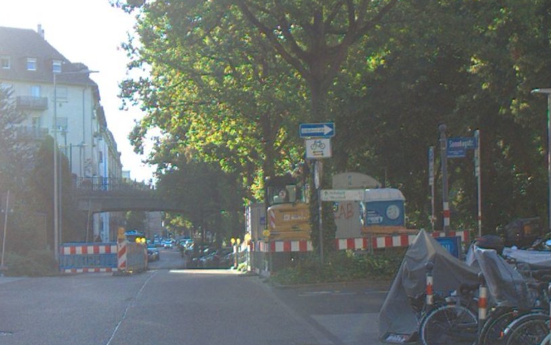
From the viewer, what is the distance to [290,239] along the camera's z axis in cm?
2793

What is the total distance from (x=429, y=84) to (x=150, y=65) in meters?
10.4

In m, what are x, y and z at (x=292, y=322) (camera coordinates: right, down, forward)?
(0.27, 2.25, 17.31)

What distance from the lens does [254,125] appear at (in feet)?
143

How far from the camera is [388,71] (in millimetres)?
47124

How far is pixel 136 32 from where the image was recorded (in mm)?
40351

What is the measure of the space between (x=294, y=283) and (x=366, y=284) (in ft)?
5.31

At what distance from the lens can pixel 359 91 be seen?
37.8 m

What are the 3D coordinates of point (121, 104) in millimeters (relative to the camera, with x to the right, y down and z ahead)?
(-5629, -2353, 39931)

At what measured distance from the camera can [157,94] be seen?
136 feet

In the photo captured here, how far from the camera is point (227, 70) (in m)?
41.1

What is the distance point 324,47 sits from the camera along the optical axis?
29.6m

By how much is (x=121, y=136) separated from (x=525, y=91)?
15.2 m

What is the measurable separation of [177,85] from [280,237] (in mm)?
10371

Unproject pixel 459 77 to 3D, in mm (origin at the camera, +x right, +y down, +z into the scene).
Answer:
(6845, -3402, 41766)

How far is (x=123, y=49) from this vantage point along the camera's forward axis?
39353 millimetres
